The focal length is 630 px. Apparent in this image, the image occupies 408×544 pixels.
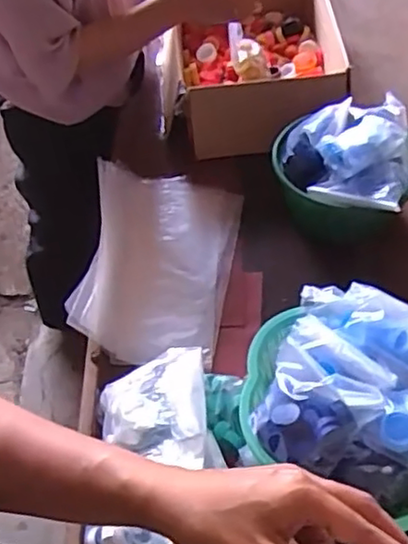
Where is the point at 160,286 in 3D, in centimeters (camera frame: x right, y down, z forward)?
(-6.0, 2.0, 85.2)

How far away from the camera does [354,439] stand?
629 mm

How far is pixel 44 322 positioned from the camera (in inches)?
63.74

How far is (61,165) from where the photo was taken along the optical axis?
1.121 m

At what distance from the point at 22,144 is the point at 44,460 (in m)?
0.812

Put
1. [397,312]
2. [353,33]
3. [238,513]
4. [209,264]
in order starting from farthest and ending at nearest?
[353,33], [209,264], [397,312], [238,513]

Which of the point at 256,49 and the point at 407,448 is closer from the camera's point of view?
the point at 407,448

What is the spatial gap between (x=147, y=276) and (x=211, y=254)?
99 mm

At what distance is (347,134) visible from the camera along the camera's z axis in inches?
33.33

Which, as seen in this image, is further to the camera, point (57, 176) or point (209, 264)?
point (57, 176)

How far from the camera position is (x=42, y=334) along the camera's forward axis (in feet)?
5.420

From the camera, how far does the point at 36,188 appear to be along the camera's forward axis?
1161 mm

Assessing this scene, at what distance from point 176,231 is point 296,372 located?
13.36 inches

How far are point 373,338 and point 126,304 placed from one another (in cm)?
31.7

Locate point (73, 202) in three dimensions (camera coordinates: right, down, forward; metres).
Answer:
(-0.249, -0.132, 1.183)

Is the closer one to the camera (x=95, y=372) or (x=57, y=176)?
(x=95, y=372)

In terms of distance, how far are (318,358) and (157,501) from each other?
1.137 feet

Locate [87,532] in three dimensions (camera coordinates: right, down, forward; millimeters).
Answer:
(-120, 267, 641)

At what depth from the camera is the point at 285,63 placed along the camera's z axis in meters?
1.144

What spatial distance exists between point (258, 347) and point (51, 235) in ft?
2.197

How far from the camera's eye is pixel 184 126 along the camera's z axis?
980 millimetres

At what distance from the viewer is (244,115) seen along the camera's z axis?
3.254ft

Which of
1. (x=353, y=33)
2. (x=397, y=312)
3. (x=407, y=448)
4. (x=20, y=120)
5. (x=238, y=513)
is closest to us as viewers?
(x=238, y=513)
